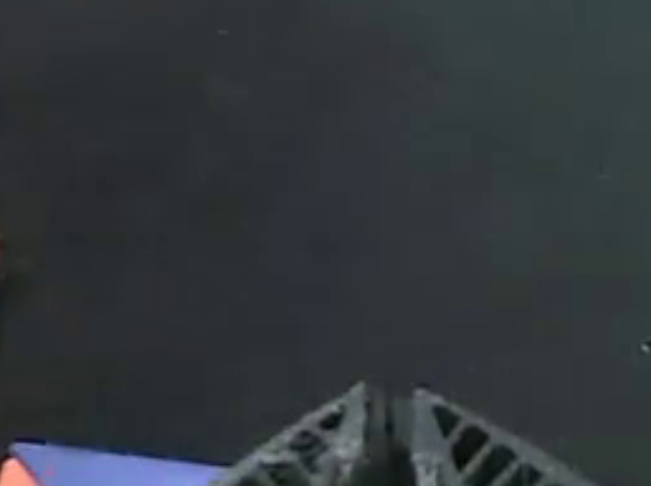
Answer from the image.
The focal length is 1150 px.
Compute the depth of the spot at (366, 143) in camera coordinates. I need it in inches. The spot at (366, 143) sits about 10.3in away.
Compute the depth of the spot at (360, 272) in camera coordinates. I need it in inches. The spot at (360, 272) sits about 9.4in away.
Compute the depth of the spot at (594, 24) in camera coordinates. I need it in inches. The spot at (594, 24) sits about 11.8in away.
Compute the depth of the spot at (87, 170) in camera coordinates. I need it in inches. The spot at (87, 170) sits about 9.7in away.
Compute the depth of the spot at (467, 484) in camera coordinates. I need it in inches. The spot at (467, 484) sits about 4.5in away.
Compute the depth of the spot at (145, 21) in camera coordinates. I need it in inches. The spot at (145, 21) sits about 10.8in away.
